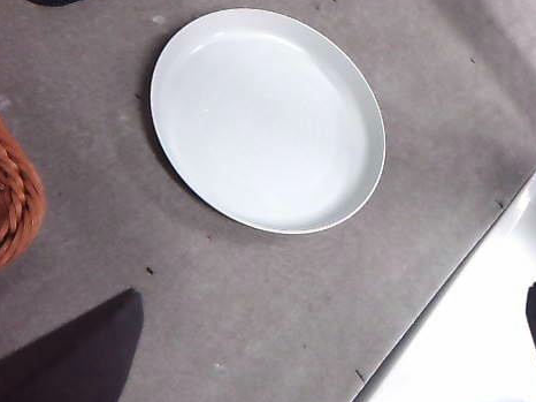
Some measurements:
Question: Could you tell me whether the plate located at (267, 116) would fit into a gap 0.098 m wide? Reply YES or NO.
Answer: NO

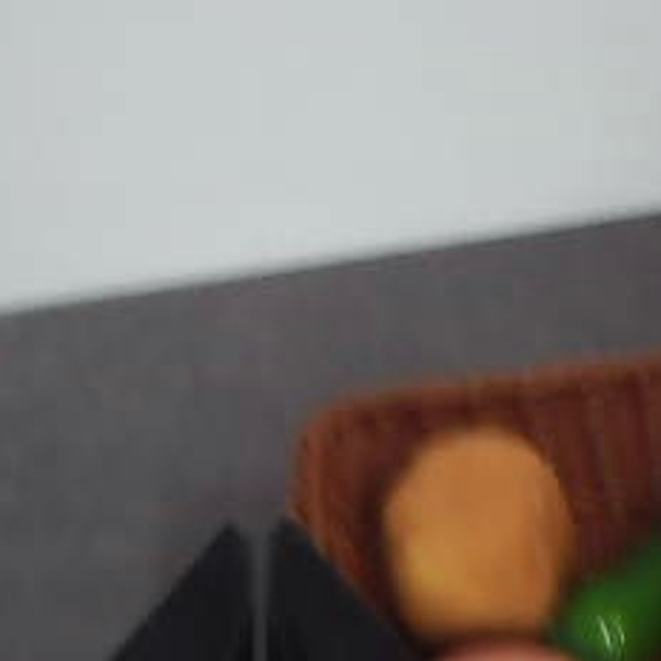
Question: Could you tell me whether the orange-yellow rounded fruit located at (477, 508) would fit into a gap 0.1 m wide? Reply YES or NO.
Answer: YES

